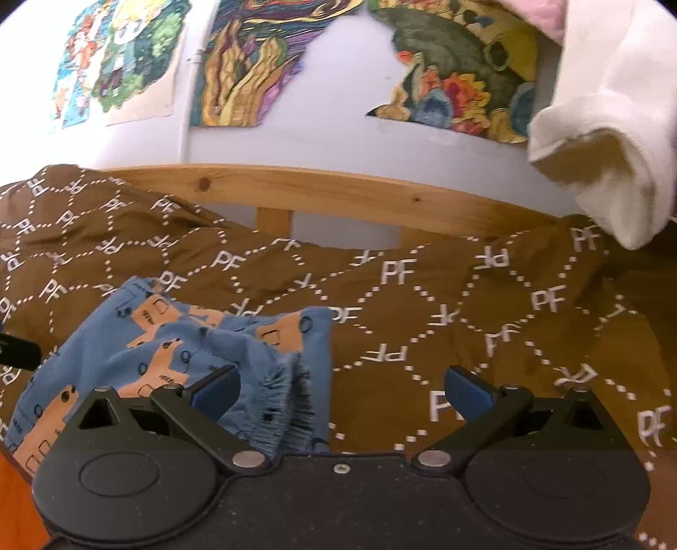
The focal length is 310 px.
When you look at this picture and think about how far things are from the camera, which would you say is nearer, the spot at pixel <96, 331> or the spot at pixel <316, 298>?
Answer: spot at pixel <96, 331>
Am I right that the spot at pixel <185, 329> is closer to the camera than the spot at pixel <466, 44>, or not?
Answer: yes
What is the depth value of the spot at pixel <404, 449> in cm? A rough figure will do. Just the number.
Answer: 16
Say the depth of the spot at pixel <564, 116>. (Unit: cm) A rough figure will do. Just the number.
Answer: 13
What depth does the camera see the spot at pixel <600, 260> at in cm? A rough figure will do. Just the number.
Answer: 22
